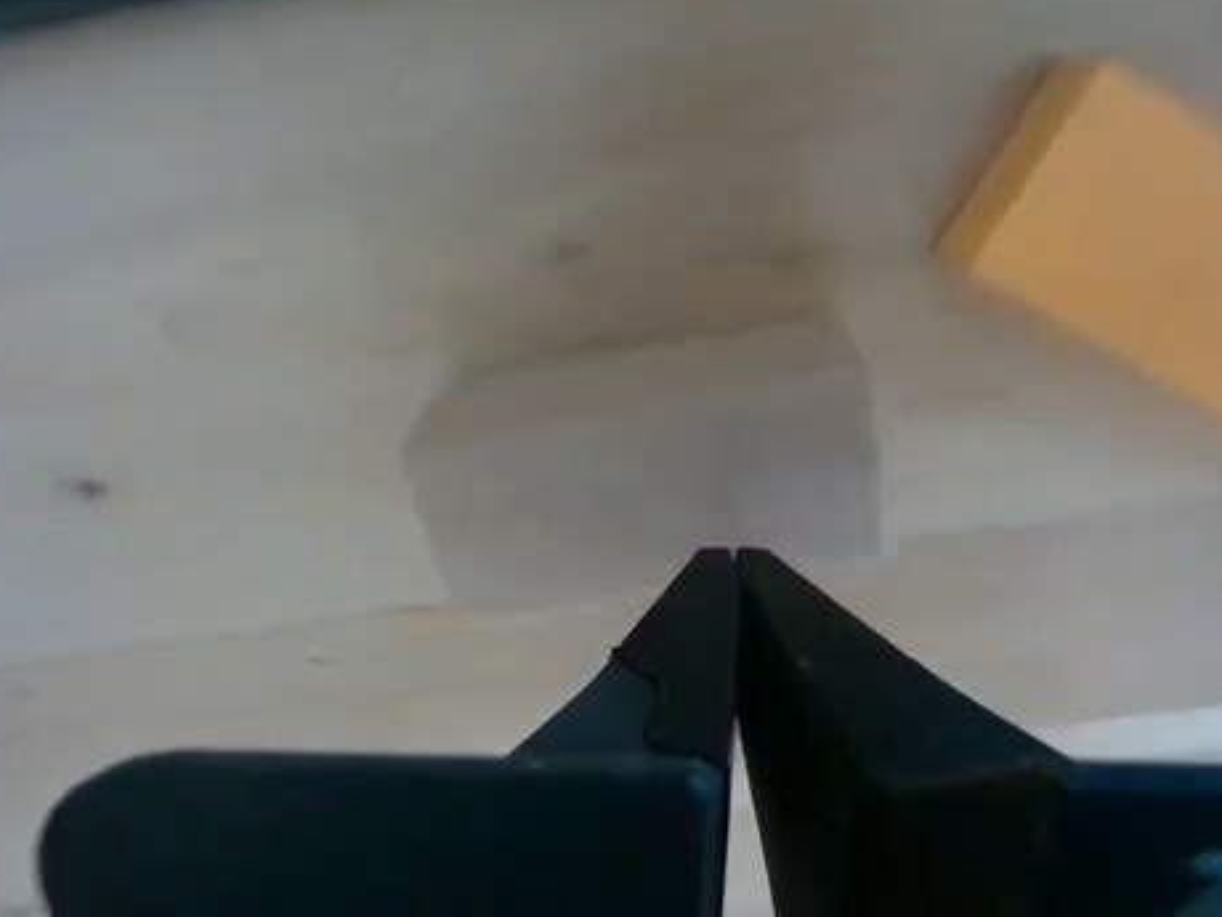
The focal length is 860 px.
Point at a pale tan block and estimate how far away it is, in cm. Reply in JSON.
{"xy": [644, 466], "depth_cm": 14.7}
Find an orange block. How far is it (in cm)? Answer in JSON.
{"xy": [1188, 213], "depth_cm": 11.7}
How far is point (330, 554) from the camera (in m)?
0.15
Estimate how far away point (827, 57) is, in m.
0.12
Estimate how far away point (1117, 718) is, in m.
0.17
